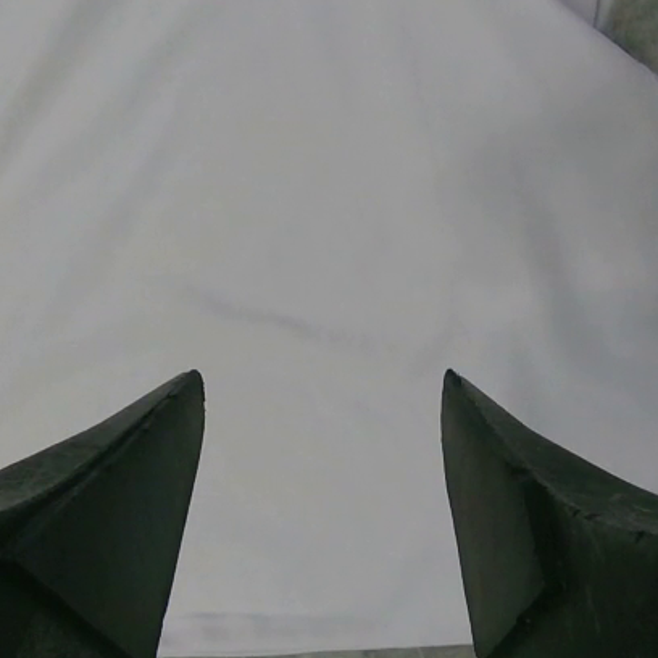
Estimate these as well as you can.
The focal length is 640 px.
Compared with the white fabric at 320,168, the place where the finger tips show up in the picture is lower.
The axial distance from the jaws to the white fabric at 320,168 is 15 cm.
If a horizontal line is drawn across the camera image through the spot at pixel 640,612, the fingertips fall above it.
